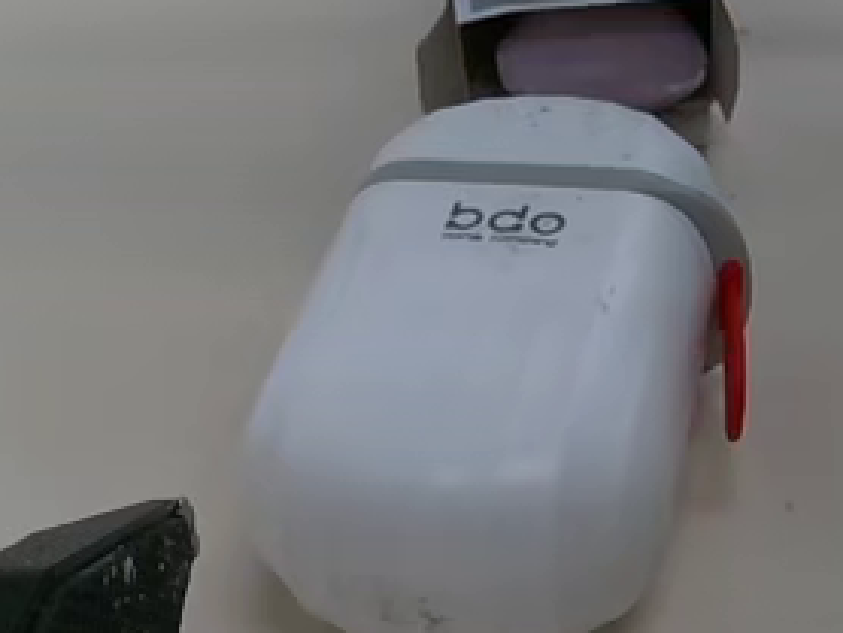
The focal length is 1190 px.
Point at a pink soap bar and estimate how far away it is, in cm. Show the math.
Position in the image: (617, 53)
Edge pixels: (498, 57), (705, 57)
Span in pixels = 705 - 498 = 207 px
Real span ~ 4.6 cm
Distance from the camera = focal length * real span / span in pixels = 1190 * 4.6 / 207 = 26.4 cm
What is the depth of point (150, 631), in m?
0.091
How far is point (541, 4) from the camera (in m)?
0.259
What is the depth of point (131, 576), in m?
0.086
